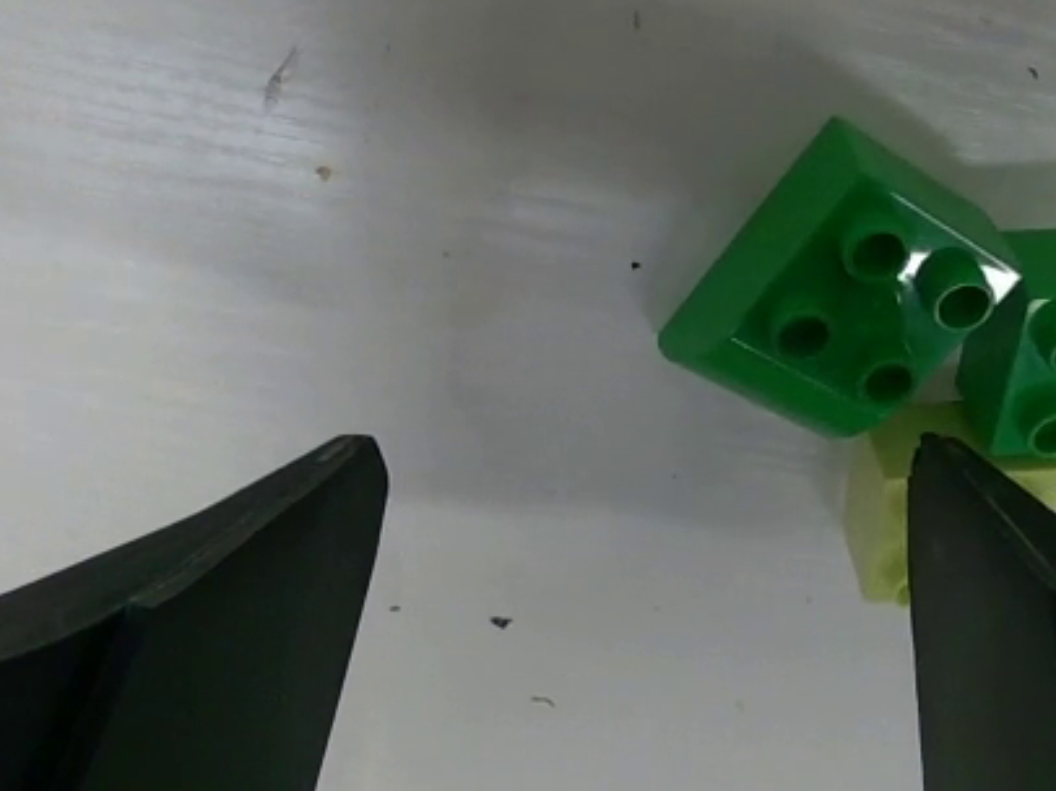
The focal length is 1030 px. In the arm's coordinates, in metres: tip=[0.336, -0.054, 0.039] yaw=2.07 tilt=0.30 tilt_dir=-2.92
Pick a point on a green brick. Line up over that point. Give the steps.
Green brick: pixel (862, 271)
Spot straight below the gripper: (601, 357)
Gap right in the picture ≈ 0.035 m
Gap up in the picture ≈ 0.029 m
Picture right, in the arm's axes = (cos(yaw), sin(yaw)) = (cos(2.07), sin(2.07)) = (-0.479, 0.878)
Picture up, in the arm's axes = (-sin(yaw), cos(yaw)) = (-0.878, -0.479)
Move = gap right * picture right + gap up * picture up = 0.035 * (-0.479, 0.878) + 0.029 * (-0.878, -0.479) = (-0.042, 0.017) m
New position = tip + move = (0.336, -0.054) + (-0.042, 0.017) = (0.294, -0.037) m
Distance to move = sqrt((-0.042)^2 + 0.017^2) = 0.045 m
Lined up before moving (within 0.02 m)? 0.045 >= 0.02, so no
